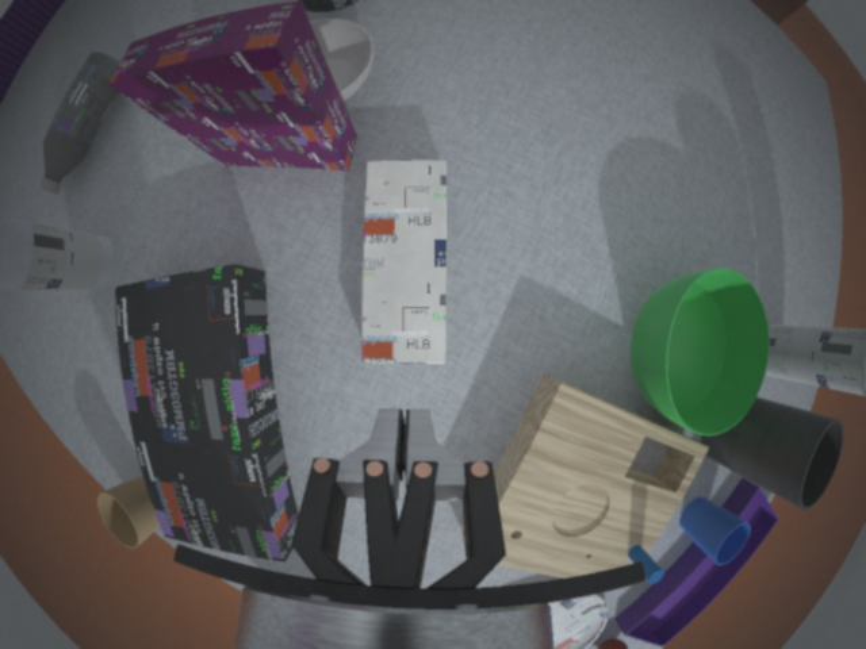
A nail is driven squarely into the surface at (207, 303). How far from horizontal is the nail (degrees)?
~90°
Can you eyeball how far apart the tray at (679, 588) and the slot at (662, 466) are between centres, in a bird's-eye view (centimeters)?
~21.8 cm
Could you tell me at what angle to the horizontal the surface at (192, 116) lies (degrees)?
~90°
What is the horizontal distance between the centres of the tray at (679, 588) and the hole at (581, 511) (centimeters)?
~24.8 cm
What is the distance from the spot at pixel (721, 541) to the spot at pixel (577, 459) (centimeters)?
~17.7 cm
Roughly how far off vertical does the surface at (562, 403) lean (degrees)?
~90°
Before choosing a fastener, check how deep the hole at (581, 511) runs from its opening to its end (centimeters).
~0.3 cm
